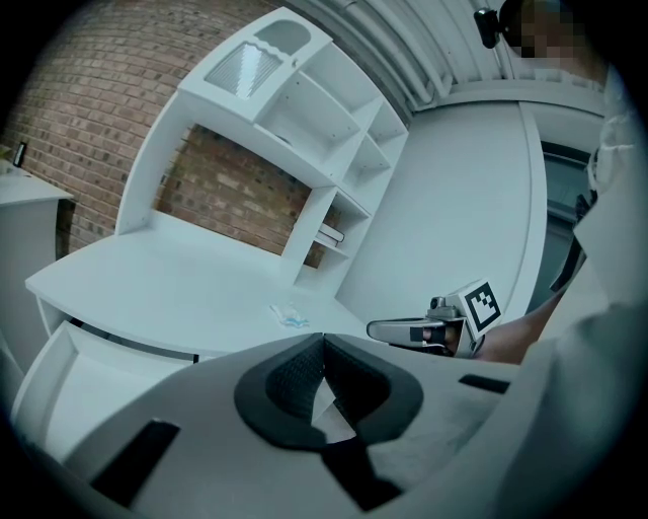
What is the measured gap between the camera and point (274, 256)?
2.706 feet

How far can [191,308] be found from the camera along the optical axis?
0.264 meters

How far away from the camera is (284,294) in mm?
579

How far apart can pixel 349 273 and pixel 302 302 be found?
0.720 metres

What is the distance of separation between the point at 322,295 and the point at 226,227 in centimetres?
61.7

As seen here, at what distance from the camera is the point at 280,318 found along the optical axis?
0.395 metres

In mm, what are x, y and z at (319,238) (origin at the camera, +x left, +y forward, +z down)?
(15, 741, -100)

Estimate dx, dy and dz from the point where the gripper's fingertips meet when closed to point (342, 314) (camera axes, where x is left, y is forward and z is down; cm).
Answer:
(-8.3, 54.7, 19.6)

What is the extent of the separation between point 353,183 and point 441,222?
0.633 meters

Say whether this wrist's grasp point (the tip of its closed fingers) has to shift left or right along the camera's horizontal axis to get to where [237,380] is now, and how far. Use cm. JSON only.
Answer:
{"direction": "left", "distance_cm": 4.1}

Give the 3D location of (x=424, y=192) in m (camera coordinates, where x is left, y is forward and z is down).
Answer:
(-0.750, 0.947, -0.492)

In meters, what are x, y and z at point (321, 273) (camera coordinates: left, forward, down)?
(0.006, 0.962, 0.090)

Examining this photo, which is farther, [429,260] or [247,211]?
[429,260]

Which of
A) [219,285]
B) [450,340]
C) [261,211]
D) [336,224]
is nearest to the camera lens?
[450,340]

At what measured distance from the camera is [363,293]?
43.59 inches

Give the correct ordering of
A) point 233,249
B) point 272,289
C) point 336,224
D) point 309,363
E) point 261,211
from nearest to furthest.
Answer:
1. point 309,363
2. point 272,289
3. point 233,249
4. point 261,211
5. point 336,224

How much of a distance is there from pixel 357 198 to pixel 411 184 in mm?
673

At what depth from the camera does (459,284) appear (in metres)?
0.686

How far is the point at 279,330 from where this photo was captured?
35.8 centimetres

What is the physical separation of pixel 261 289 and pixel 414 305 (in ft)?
2.833

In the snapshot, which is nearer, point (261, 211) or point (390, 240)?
point (261, 211)

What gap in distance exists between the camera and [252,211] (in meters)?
0.758

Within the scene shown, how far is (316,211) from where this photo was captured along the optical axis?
0.699m

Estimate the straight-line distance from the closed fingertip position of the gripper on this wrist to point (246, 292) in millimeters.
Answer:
430

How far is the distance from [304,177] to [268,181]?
202 millimetres

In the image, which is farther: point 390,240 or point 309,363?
point 390,240

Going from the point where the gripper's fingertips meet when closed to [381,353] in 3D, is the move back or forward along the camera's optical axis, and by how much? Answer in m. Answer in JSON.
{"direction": "back", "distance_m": 0.042}
